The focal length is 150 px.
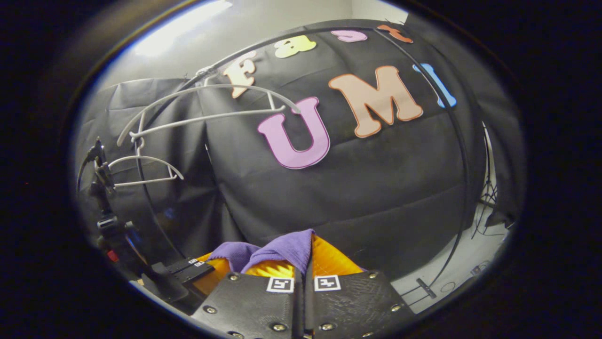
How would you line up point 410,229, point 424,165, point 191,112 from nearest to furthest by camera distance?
point 424,165, point 410,229, point 191,112

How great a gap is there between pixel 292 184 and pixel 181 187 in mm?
533

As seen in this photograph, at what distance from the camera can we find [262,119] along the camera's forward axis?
655mm

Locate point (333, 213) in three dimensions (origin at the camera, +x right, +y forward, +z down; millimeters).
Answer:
(137, 631, 200)

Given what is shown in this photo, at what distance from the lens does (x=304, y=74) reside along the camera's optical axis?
0.559 metres

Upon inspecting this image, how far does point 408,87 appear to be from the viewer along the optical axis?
1.395 ft

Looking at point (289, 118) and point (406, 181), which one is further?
point (289, 118)

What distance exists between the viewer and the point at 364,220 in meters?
0.598

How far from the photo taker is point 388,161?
1.750 feet

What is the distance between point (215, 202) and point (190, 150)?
339 millimetres

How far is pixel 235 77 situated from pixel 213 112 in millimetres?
281

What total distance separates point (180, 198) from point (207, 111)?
0.619 metres

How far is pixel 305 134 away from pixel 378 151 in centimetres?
31.3

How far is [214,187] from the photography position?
727mm

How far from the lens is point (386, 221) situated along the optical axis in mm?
570

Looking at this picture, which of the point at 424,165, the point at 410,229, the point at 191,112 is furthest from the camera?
the point at 191,112

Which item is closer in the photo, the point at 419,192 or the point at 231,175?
the point at 419,192

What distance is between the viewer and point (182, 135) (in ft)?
1.887

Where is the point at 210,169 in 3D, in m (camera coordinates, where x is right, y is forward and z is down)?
(-0.511, 0.737, -0.026)

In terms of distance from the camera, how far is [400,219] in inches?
21.61

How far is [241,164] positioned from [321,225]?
1.662 feet

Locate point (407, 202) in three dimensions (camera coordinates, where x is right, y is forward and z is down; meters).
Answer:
(0.463, 0.531, 0.145)
